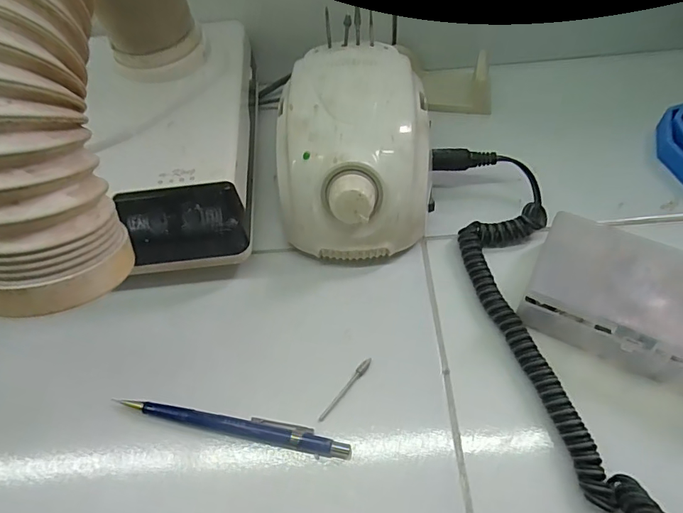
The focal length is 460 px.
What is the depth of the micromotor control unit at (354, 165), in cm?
32.1
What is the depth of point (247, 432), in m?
0.255
